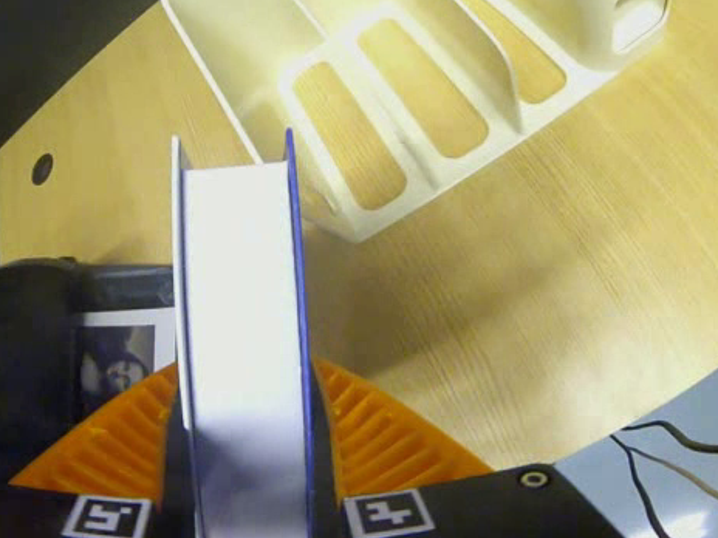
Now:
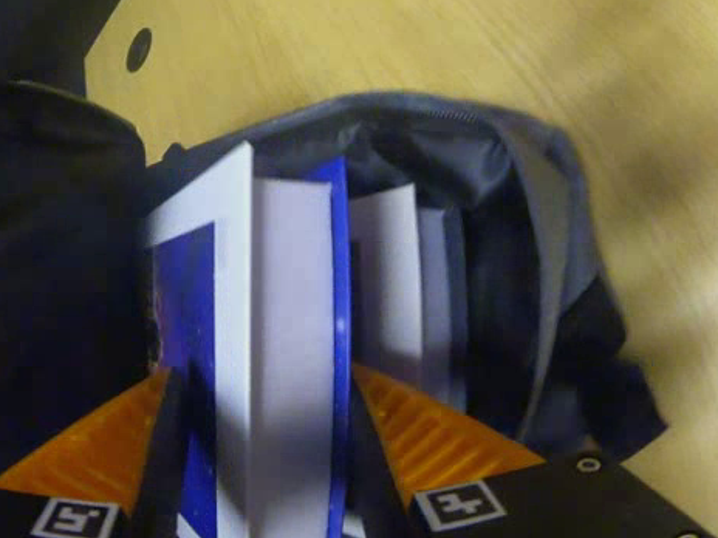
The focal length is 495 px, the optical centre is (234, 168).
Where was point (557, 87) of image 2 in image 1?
hidden
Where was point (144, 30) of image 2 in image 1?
[47, 155]
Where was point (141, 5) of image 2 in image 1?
[48, 135]
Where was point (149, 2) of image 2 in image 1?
[54, 134]
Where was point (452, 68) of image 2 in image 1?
hidden
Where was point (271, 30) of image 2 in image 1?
[131, 190]
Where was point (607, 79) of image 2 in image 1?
hidden
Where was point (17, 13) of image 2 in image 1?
out of view
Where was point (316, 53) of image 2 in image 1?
[152, 214]
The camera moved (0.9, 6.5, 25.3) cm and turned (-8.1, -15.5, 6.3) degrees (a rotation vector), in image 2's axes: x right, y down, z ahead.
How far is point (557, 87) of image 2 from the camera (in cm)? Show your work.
Same point in image 1: hidden, so can't triangulate
Estimated depth ≈ 17.2 cm
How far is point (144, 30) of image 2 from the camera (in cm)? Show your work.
Same point in image 1: (47, 155)
Lens distortion: too large to triangulate
Estimated depth ≈ 54.7 cm
